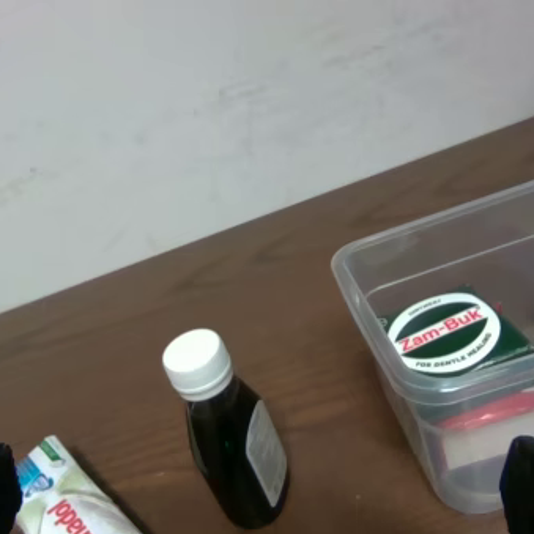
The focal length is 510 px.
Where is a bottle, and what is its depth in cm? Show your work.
Location: (238, 454)
Edges: (190, 444), (265, 411)
Span in pixels = √((265 - 190)² + (444 - 411)²) = 82 px
Real span ≈ 4.3 cm
Depth = focal length · real span / span in pixels = 510 · 4.3 / 82 = 26.7 cm
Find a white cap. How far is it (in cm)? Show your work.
Location: (197, 356)
Edges: (183, 334), (213, 394)
Span in pixels = √((213 - 183)² + (394 - 334)²) = 67 px
Real span ≈ 3.3 cm
Depth = focal length · real span / span in pixels = 510 · 3.3 / 67 = 25.1 cm
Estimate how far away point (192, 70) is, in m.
0.534
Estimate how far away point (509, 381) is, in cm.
19.5
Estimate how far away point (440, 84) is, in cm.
57.8
